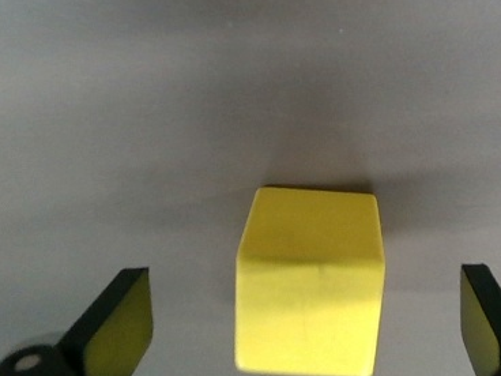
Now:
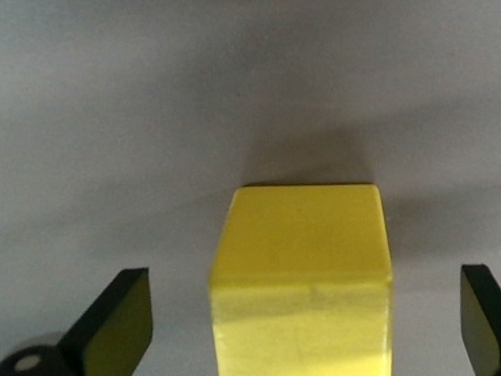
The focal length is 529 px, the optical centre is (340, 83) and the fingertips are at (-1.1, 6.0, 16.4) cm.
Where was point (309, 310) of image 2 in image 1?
[315, 288]
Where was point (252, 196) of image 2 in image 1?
[271, 195]
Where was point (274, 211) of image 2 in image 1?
[290, 208]
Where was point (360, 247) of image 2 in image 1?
[361, 241]
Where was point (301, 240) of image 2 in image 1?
[312, 232]
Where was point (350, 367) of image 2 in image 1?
[344, 338]
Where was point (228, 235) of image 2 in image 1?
[251, 223]
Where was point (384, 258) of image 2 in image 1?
[380, 251]
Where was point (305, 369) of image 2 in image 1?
[307, 338]
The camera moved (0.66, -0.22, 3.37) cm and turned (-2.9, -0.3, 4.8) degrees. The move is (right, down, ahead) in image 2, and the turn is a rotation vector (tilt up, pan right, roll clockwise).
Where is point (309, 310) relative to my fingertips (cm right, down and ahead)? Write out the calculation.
Same point in image 1: (315, 288)
Lens distortion: small
Corrected for the turn = (315, 288) rotated by (2.9, 0.3, -4.8) degrees = (334, 259)
Shift in y = 259 - 310 = -51 px
Pixels from centre = 259 - 83 = 176 px
Depth = (focal length · move down - pixels from centre · move ahead) / shift = (529 · (-0.22) - 176 · 3.37) / (-51) = (-116.38 - 593.12) / (-51) = -709.5 / (-51) = 13.9 cm
Right of the camera = (x - centre x) · depth / focal length = (309 - 340) · 13.9 / 529 = -0.8 cm
Down from the camera = (y - centre y) · depth / focal length = (310 - 83) · 13.9 / 529 = 6.0 cm
From the fingertips = (right, down, depth) - fingertips = (-0.8, 6.0, 13.9) - (-1.1, 6.0, 16.4) = (0.3, 0.0, -2.5) cm
Would closing now pinch that exact spot? yes
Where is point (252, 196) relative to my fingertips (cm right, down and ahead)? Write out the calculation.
Same point in image 1: (271, 195)
Lens distortion: small
Corrected for the turn = (271, 195) rotated by (2.9, 0.3, -4.8) degrees = (283, 172)
Shift in x = 283 - 252 = 31 px
Pixels from centre = 283 - 340 = -57 px
Depth = (focal length · move right - pixels from centre · move ahead) / shift = (529 · 0.66 - (-57) · 3.37) / 31 = (349.14 - (-192.09)) / 31 = 541.23 / 31 = 17.5 cm
Right of the camera = (x - centre x) · depth / focal length = (252 - 340) · 17.5 / 529 = -2.9 cm
Down from the camera = (y - centre y) · depth / focal length = (196 - 83) · 17.5 / 529 = 3.7 cm
From the fingertips = (right, down, depth) - fingertips = (-2.9, 3.7, 17.5) - (-1.1, 6.0, 16.4) = (-1.8, -2.3, 1.1) cm
Would closing now pinch that exact spot? no
